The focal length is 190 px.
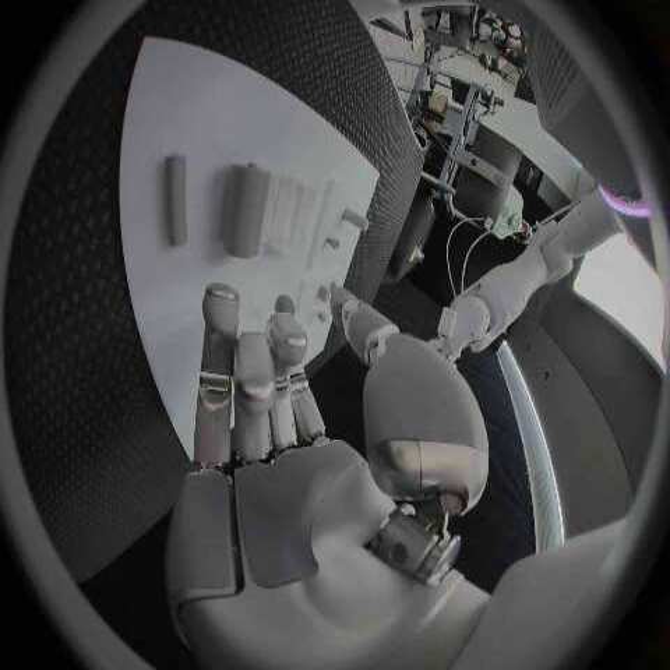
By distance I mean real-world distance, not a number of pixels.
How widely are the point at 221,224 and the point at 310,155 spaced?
0.12m

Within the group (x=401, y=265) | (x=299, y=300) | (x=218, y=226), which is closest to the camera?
(x=218, y=226)

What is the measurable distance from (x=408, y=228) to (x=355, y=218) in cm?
119.2

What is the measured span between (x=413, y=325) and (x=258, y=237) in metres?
1.87

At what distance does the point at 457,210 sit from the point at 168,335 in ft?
4.64

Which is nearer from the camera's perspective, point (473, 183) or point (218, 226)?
point (218, 226)

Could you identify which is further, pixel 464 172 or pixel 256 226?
pixel 464 172

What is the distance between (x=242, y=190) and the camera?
0.369ft

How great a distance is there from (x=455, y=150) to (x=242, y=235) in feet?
4.29

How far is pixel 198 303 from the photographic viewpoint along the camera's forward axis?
0.15m

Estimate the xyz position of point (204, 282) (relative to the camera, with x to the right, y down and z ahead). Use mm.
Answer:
(-118, -38, 150)

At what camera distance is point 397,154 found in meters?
0.33

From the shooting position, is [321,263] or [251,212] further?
[321,263]

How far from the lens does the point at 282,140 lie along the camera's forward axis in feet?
0.45

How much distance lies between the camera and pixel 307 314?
1.144 ft

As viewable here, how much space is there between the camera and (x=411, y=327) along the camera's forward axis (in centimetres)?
173.2

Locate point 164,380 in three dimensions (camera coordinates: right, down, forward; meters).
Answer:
(-0.168, 0.038, 0.142)

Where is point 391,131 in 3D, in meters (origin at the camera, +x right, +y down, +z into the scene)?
(0.120, -0.314, 0.272)

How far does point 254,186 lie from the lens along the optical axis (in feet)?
0.37

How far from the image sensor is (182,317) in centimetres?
14.1

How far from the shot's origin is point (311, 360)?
1.611 feet

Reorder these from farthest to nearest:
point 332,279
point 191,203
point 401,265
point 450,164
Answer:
point 401,265 > point 450,164 > point 332,279 > point 191,203

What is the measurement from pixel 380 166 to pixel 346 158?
0.441 ft
